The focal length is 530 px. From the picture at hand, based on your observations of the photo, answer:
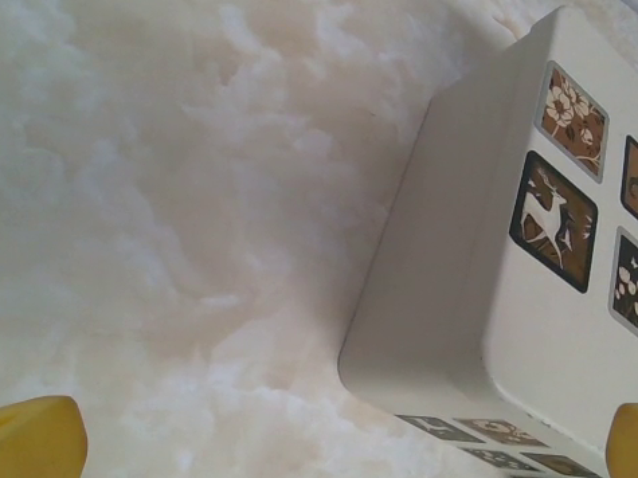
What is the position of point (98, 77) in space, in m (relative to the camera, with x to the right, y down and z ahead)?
(-0.082, -0.060, 0.199)

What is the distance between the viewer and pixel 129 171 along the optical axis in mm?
196

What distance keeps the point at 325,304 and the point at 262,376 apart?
4.1cm

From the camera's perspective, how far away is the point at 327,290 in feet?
0.739

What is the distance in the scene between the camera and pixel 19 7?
19.1 centimetres

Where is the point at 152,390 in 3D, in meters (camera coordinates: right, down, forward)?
(-0.056, 0.051, 0.181)

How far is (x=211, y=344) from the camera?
0.195m

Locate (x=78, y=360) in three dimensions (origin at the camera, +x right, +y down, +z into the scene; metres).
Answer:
(-0.077, 0.039, 0.172)

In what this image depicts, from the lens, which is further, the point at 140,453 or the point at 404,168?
the point at 404,168

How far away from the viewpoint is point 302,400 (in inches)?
8.15

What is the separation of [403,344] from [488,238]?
0.153ft

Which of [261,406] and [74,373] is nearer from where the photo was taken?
[74,373]

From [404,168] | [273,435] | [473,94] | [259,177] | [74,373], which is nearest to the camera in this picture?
[74,373]

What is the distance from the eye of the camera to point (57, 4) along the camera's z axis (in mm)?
198

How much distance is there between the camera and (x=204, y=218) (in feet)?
0.676

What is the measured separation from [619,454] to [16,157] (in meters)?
0.188

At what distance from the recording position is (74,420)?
0.094 m

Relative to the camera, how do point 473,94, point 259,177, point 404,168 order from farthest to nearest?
point 404,168
point 473,94
point 259,177

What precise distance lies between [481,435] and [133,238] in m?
0.150

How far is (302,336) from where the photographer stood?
214 millimetres

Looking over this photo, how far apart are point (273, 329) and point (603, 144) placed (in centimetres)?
15.2

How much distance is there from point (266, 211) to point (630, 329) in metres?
0.145

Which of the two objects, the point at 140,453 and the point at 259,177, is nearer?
the point at 140,453
